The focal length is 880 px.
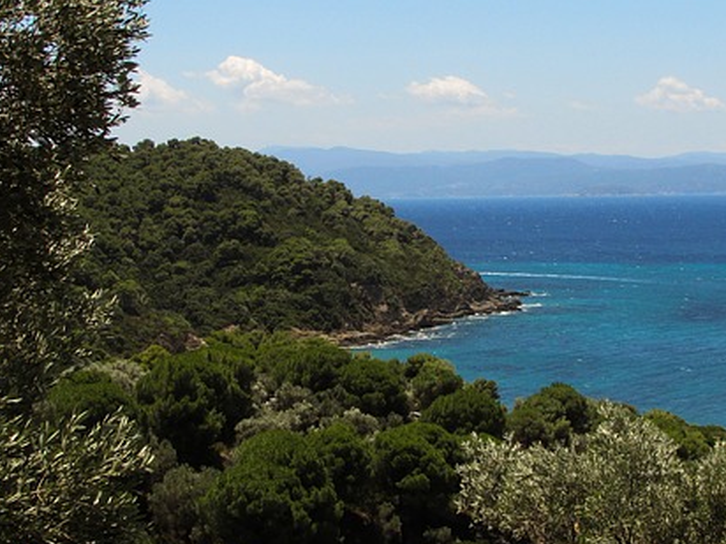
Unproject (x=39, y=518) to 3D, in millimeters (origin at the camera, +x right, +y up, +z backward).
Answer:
(-2537, -1944, -7173)

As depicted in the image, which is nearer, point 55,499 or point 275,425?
point 55,499

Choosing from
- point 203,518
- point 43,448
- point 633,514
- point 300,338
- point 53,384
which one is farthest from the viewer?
point 300,338

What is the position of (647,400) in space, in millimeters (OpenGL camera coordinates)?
(17884, -8100, -54122)

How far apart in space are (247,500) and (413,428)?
6630 millimetres

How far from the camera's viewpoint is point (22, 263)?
28.4ft

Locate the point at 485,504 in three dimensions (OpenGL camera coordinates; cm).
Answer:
(276, -524, -1969)

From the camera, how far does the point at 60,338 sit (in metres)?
8.80

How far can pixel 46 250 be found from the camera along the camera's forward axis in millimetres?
8813

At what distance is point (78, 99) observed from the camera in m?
8.20

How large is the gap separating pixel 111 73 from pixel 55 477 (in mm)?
3642

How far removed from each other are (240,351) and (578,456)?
82.6ft

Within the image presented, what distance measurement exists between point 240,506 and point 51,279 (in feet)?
41.3

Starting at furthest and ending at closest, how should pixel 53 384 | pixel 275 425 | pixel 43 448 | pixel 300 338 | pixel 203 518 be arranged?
1. pixel 300 338
2. pixel 275 425
3. pixel 203 518
4. pixel 53 384
5. pixel 43 448

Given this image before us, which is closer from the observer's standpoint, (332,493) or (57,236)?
(57,236)

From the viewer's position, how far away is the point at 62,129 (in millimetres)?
8376

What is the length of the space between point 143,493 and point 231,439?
5342mm

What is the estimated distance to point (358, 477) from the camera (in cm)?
2331

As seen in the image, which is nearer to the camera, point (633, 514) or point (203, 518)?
point (633, 514)

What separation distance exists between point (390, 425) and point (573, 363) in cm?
3815

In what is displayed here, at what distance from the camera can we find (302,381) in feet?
108

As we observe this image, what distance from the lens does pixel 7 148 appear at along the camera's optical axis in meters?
8.08

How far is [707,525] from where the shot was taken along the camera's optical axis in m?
14.2
